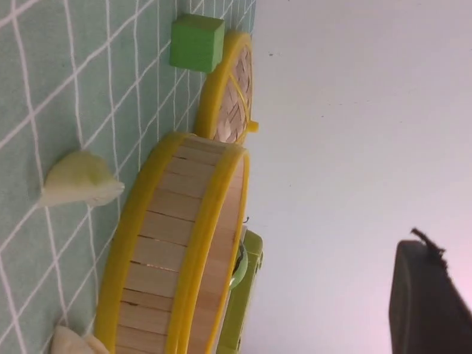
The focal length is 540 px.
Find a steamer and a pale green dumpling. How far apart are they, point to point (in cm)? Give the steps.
Steamer: at (172, 246), depth ≈ 40.7 cm
Pale green dumpling: at (80, 180), depth ≈ 30.0 cm
Gap in the image plane ≈ 6.5 cm
Depth gap = 40.7 - 30.0 = 10.7 cm
Straight-line distance = √(gap in the image plane² + depth gap²) = √(6.5² + 10.7²) = 12.5 cm
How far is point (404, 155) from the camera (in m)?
0.86
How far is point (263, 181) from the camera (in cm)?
93.1
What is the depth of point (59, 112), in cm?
29.0
